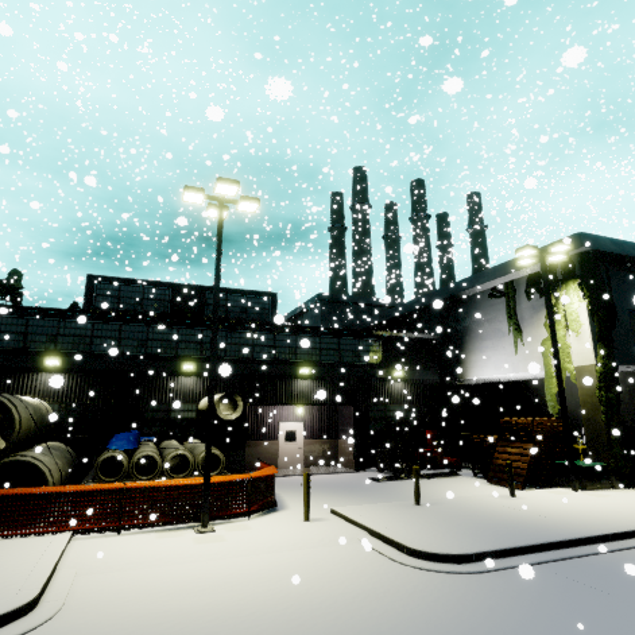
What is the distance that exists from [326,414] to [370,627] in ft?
62.5

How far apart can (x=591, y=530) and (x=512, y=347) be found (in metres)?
13.0

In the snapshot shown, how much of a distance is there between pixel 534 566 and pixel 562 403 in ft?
32.2

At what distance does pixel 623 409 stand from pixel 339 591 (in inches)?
789

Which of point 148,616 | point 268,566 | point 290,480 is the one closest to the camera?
point 148,616

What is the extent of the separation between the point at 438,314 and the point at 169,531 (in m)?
21.5

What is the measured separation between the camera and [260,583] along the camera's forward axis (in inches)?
339

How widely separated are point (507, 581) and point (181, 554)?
6970mm

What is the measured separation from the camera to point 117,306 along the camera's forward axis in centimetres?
2372

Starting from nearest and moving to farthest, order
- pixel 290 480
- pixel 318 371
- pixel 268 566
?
1. pixel 268 566
2. pixel 290 480
3. pixel 318 371

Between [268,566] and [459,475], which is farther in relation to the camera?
[459,475]

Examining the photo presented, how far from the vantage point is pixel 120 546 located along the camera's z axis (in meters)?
10.5

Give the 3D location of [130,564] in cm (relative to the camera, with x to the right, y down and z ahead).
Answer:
(-407, 535, 946)

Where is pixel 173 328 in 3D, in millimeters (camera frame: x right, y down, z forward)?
(-7308, 551, 21710)

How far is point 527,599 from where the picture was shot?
7967 mm

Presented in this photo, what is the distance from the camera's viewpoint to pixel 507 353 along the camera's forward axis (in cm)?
2366

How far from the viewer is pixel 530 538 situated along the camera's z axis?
419 inches

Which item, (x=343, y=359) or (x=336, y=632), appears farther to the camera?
(x=343, y=359)

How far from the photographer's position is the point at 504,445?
781 inches

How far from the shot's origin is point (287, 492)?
1748cm

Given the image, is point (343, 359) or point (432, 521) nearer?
point (432, 521)

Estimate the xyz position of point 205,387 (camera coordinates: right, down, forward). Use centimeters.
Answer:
(-561, 351, 2161)

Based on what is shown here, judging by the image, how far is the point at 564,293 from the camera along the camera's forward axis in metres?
20.1
